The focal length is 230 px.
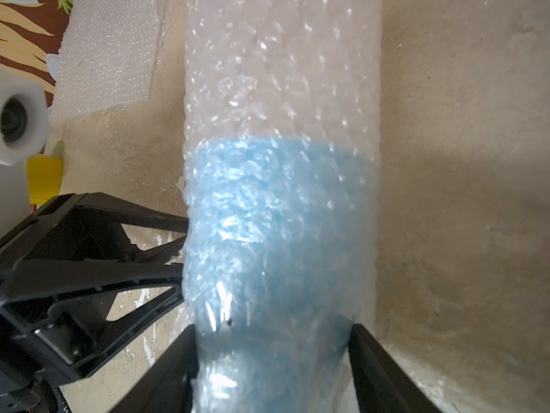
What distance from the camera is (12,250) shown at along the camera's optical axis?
4.58 inches

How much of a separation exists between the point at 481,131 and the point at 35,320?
0.224 m

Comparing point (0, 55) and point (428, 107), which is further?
point (0, 55)

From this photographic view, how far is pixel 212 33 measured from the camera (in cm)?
8.2

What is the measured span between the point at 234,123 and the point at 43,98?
114 millimetres

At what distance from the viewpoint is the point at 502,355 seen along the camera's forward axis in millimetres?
102

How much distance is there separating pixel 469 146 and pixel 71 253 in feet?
0.742

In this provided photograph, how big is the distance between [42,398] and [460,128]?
0.827ft

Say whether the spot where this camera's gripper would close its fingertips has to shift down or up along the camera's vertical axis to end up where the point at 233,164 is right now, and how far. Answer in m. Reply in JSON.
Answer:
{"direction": "up", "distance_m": 0.063}

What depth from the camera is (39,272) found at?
10.5 cm

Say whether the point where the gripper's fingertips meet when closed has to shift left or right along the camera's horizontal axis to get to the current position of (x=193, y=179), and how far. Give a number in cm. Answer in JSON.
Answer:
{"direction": "left", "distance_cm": 3.0}

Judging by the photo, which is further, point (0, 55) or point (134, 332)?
point (0, 55)

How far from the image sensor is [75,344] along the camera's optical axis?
4.67 inches

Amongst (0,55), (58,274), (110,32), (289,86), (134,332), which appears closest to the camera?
(289,86)

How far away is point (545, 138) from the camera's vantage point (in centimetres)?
10.2

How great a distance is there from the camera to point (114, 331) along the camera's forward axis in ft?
0.433

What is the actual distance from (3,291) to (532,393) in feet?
0.730

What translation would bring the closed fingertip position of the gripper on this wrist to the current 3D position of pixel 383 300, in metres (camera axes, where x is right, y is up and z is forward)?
(0.060, 0.002, 0.033)

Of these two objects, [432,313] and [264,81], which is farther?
[432,313]

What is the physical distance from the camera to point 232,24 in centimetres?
7.8

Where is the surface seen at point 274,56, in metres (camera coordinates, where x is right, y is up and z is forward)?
(0.000, 0.045, 0.074)

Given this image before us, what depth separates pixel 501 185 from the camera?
10.8 cm

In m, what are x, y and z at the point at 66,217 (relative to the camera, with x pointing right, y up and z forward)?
(-0.127, -0.006, 0.139)

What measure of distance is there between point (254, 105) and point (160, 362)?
0.081 metres

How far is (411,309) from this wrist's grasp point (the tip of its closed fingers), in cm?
7.6

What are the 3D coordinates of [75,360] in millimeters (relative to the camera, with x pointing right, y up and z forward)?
(-102, -73, 118)

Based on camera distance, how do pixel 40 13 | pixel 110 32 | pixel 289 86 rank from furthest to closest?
pixel 40 13, pixel 110 32, pixel 289 86
